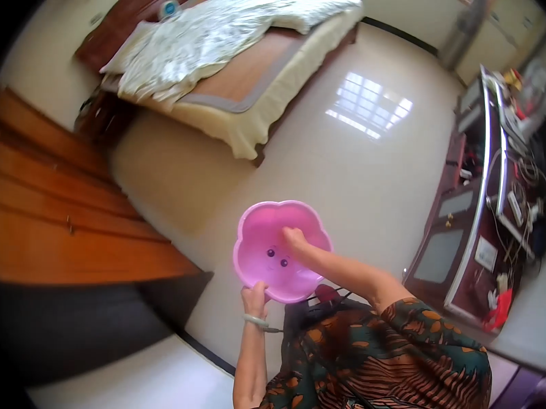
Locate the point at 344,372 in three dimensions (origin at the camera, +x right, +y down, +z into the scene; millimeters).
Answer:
(86, 216, 193)

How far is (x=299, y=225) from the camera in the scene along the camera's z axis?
0.584 metres

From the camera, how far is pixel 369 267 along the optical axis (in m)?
0.336

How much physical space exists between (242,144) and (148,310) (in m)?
1.140

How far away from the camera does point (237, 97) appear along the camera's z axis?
89.5 cm

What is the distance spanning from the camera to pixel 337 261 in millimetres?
397

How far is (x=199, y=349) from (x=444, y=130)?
2.656 m

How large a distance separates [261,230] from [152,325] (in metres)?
1.070

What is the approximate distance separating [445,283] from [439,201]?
0.641 m

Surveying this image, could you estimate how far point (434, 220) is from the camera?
3.206 ft

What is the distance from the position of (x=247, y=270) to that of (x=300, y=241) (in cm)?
18.0

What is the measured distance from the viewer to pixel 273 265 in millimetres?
602

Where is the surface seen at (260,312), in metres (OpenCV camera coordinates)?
(-0.031, 0.240, 0.423)

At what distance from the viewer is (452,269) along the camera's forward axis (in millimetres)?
622

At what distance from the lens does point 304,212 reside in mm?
577

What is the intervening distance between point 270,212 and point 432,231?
98.3cm

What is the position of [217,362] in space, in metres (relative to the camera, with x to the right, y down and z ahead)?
(-0.406, 1.070, 1.100)

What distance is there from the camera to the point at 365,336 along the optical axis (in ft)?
0.784
